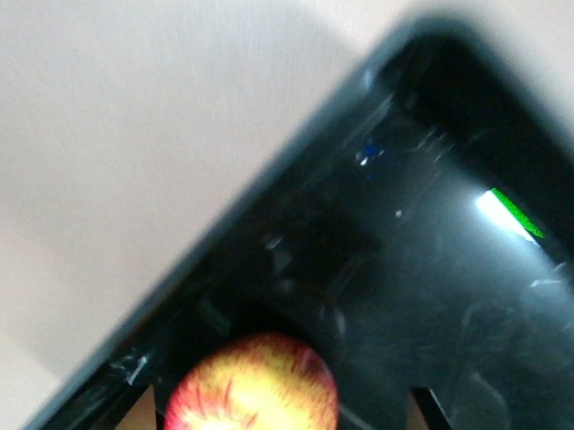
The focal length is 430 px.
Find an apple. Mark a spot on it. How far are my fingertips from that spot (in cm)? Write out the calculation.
Where the fingertips would meet: at (280, 411), depth ~ 16.4 cm
Apple: at (252, 419), depth ~ 17.0 cm
Ahead = object depth - fingertip depth = 17.0 - 16.4 = 0.6 cm
Right of the fingertips ~ -1.2 cm
Down from the fingertips ~ 0.6 cm
Total distance = sqrt(ahead**2 + right**2 + down**2) = sqrt(0.6**2 + (-1.2)**2 + 0.6**2) = 1.5 cm
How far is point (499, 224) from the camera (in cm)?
19.9
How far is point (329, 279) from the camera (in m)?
0.219
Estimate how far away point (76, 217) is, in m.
0.233
